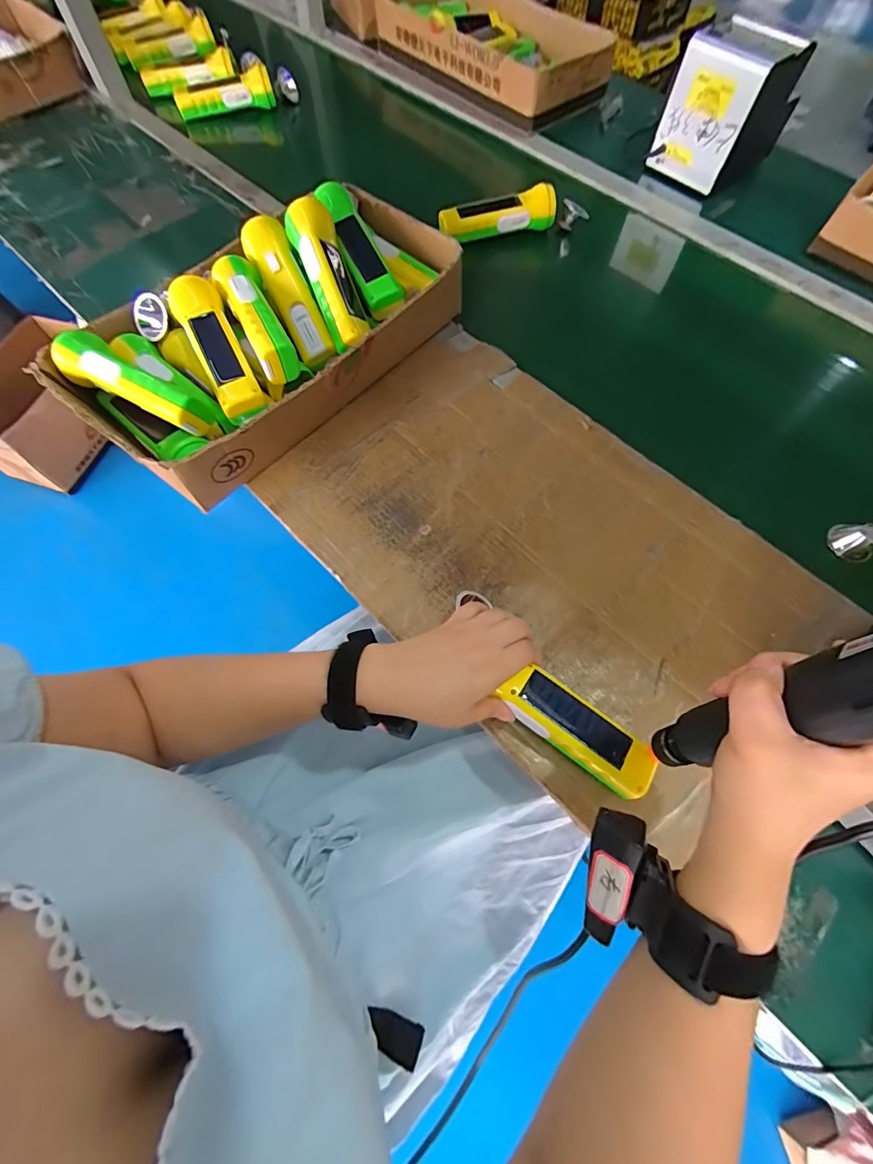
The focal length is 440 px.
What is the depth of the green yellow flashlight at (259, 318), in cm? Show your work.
Edges: (222, 255), (289, 389)
Actual size ≈ 15.7 cm
Size in the image = √((289 - 222)² + (389 - 255)²) = 150 px
Distance from the camera = focal length × actual size / size in the image = 440 × 15.7 / 150 = 46.1 cm
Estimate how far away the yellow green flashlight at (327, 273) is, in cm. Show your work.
Edges: (296, 199), (358, 345)
Actual size ≈ 17.3 cm
Size in the image = √((358 - 296)² + (345 - 199)²) = 159 px
Distance from the camera = focal length × actual size / size in the image = 440 × 17.3 / 159 = 47.9 cm
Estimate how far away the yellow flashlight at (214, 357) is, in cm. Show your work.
Edges: (179, 275), (253, 416)
Actual size ≈ 16.0 cm
Size in the image = √((253 - 179)² + (416 - 275)²) = 159 px
Distance from the camera = focal length × actual size / size in the image = 440 × 16.0 / 159 = 44.3 cm
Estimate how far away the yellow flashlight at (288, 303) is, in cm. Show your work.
Edges: (254, 216), (320, 368)
Actual size ≈ 18.1 cm
Size in the image = √((320 - 254)² + (368 - 216)²) = 166 px
Distance from the camera = focal length × actual size / size in the image = 440 × 18.1 / 166 = 48.0 cm
